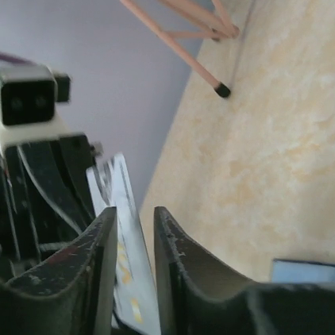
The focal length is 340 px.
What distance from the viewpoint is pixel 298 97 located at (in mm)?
424

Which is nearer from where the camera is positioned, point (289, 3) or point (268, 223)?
point (268, 223)

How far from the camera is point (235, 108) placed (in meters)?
0.559

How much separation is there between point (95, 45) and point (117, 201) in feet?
2.301

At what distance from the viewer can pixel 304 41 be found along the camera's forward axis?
45.5 centimetres

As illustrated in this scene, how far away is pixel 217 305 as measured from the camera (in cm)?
4.4

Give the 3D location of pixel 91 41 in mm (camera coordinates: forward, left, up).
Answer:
(777, 175, 292)

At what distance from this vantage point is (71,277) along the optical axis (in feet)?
0.243

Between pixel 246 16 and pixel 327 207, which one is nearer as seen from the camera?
pixel 327 207

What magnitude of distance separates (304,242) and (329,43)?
236 millimetres

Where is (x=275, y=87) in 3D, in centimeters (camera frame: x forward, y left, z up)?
(47.8, -14.6, 10.9)

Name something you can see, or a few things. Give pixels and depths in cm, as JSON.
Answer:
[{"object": "credit card", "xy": [122, 192], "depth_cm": 15.7}]

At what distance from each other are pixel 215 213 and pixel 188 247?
0.409 metres

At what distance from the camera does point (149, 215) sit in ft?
2.403

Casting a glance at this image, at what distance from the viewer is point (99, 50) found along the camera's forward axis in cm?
78.5

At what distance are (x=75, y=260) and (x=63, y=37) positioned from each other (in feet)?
2.525

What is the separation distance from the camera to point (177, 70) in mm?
854

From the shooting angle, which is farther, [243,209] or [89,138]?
[89,138]
